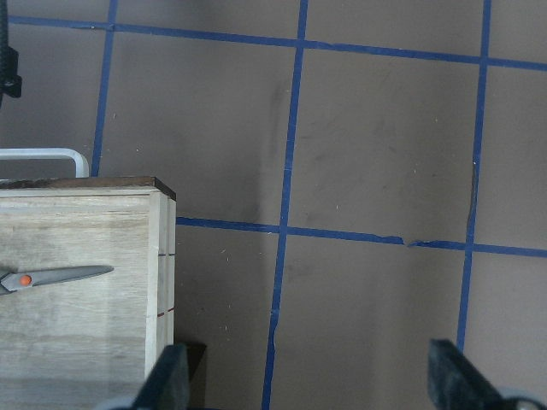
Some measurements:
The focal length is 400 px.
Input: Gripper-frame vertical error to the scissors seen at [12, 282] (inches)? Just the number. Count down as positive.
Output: 1.5
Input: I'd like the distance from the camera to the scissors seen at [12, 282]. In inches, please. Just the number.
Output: 15.1
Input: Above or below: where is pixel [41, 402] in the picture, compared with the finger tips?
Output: below
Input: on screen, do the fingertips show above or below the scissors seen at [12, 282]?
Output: below
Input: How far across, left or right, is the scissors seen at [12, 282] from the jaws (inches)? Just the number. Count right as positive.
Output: -10.6
